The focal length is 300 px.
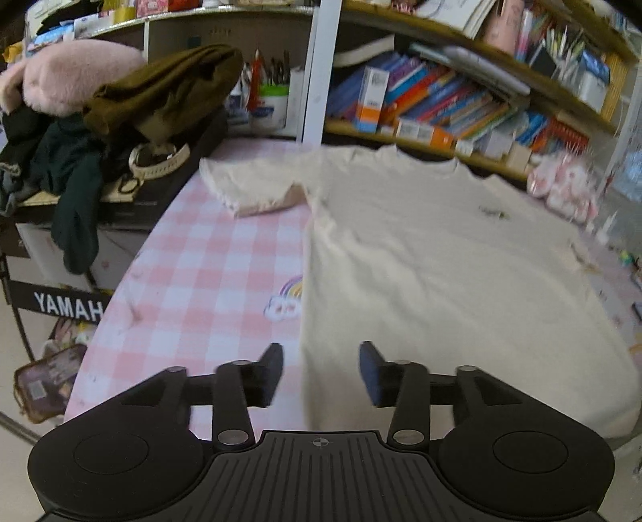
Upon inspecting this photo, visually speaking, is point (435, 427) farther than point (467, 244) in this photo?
No

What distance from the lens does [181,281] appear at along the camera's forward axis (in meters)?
0.269

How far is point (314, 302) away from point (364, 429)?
0.399 feet

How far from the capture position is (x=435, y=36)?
47.2 centimetres

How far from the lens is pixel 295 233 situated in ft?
1.143

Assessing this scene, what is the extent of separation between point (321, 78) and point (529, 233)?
1.626ft

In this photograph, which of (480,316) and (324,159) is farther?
(324,159)

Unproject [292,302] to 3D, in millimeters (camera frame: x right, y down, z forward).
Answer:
(-27, 23, 272)

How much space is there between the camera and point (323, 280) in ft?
0.963

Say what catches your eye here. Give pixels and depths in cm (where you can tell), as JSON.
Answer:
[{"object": "pink checked tablecloth", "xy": [209, 281], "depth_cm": 27.4}, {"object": "cream T-shirt", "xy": [433, 257], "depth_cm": 35.1}, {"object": "pink plush", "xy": [80, 105]}]

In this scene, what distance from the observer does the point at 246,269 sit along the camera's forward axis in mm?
294

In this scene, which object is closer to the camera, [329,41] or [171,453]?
[171,453]

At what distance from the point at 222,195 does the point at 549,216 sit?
0.711 metres

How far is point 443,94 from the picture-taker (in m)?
0.579

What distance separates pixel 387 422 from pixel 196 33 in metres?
0.985

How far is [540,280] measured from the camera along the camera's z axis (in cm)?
35.9

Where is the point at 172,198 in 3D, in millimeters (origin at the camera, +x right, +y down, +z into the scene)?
(-211, -111, 377)

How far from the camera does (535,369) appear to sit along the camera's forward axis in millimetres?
243
